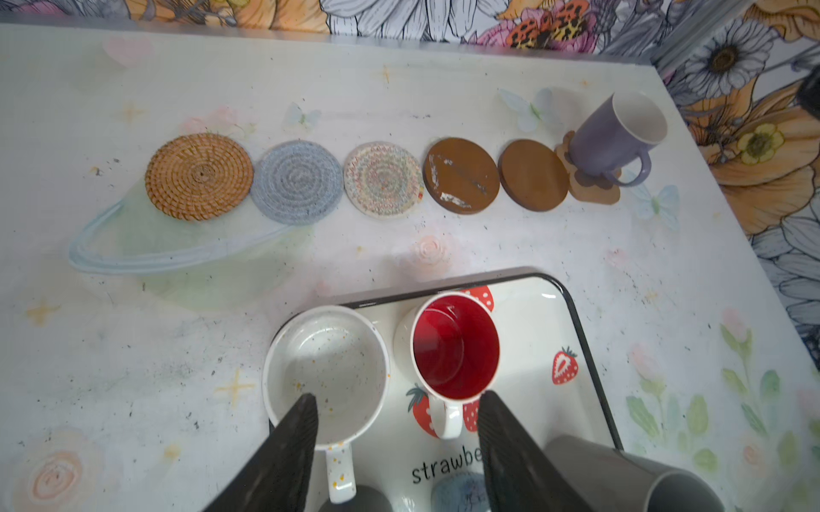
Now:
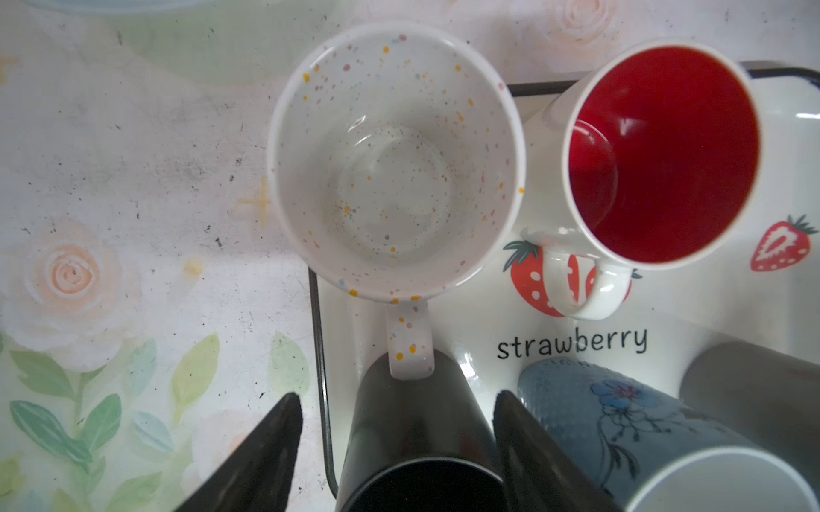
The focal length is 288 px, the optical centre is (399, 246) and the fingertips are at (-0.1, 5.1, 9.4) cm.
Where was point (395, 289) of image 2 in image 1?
[330, 440]
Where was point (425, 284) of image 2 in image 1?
[346, 434]
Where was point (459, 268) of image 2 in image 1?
[363, 421]
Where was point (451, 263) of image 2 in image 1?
[361, 418]
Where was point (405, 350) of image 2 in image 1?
[337, 479]
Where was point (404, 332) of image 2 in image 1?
[336, 467]
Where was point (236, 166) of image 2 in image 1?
[217, 363]
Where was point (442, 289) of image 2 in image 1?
[355, 436]
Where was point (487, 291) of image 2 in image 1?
[399, 429]
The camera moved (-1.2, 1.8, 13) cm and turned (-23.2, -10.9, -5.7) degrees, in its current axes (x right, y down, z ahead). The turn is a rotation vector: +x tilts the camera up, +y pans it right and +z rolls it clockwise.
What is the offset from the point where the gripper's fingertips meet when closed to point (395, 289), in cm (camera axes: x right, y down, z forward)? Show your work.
Same point in image 1: (330, 440)
Lens distortion: small, but non-square pixels can throw off triangulation
Depth by eye ~ 10.6 cm
Right of the camera = (x - centre x) * depth / focal length = (395 - 399) * 10.6 / 288 = -0.1 cm
Down from the camera = (y - centre y) * depth / focal length = (289 - 246) * 10.6 / 288 = 1.6 cm
From the fingertips = (right, down, depth) - fingertips = (-0.1, 1.6, 10.6) - (-0.1, 5.1, 9.4) = (0.0, -3.5, 1.2) cm
Between the fingers? no
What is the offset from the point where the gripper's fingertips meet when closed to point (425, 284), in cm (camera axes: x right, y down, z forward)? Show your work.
Same point in image 1: (346, 434)
Lens distortion: small
With the camera's turn undone = (346, 434) rotated by (23.2, 10.9, 5.7) degrees = (396, 292)
Shift in x = 396 - 425 = -29 px
Pixels from centre = 396 - 399 = -3 px
Depth = (focal length * move right - pixels from centre * move ahead) / shift = (288 * (-1.2) - (-3) * 13) / (-29) = (-345.6 - (-39)) / (-29) = -306.6 / (-29) = 10.6 cm
Right of the camera = (x - centre x) * depth / focal length = (425 - 399) * 10.6 / 288 = 1.0 cm
Down from the camera = (y - centre y) * depth / focal length = (284 - 246) * 10.6 / 288 = 1.4 cm
From the fingertips = (right, down, depth) - fingertips = (1.0, 1.4, 10.6) - (-0.1, 5.1, 9.4) = (1.1, -3.7, 1.2) cm
Between the fingers? no
